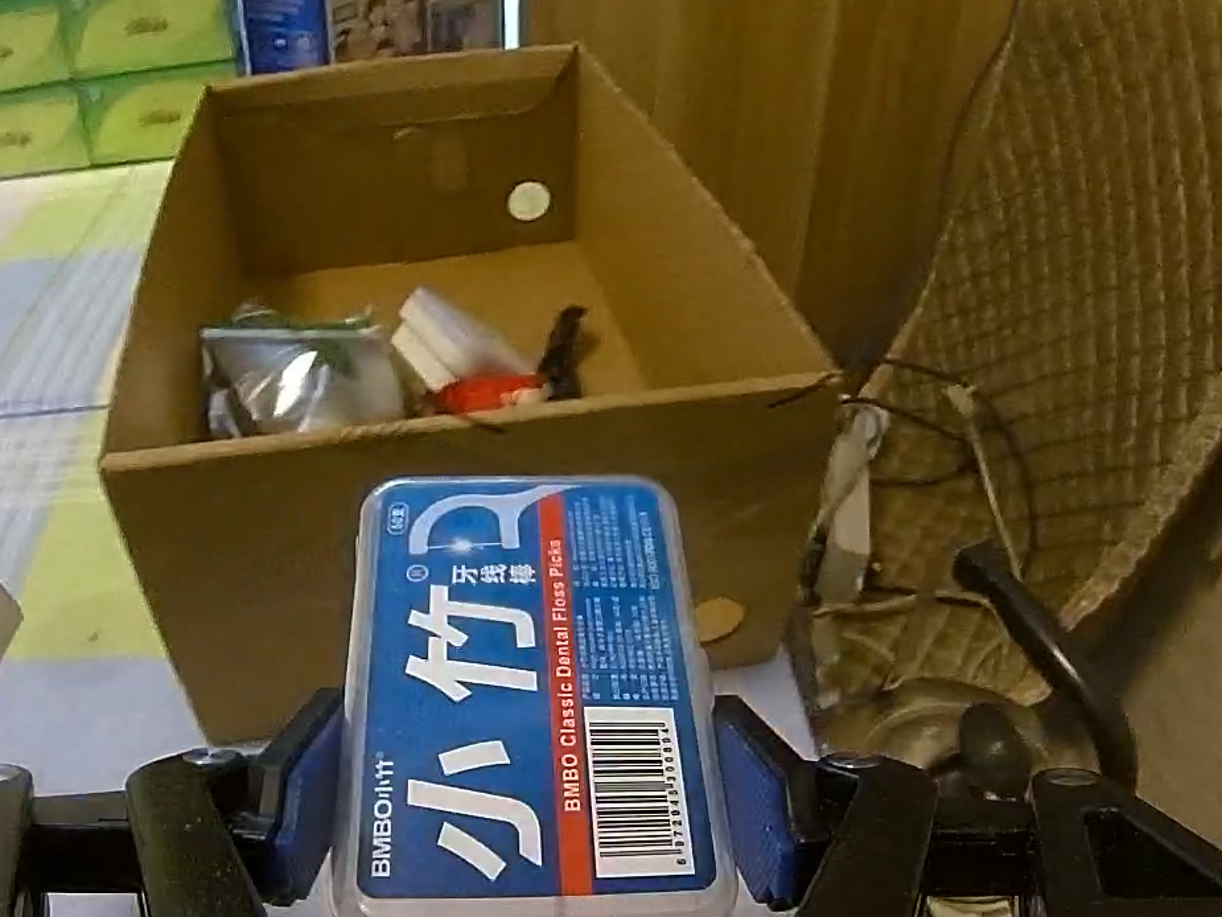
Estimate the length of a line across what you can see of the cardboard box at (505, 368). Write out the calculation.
Actual span ≈ 21.7 cm
Endpoints: (107, 429), (804, 324)
Apparent span = √((804 − 107)² + (429 − 324)²) = 705 px
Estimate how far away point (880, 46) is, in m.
0.858
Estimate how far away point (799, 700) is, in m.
0.348
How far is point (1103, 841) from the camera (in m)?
0.076
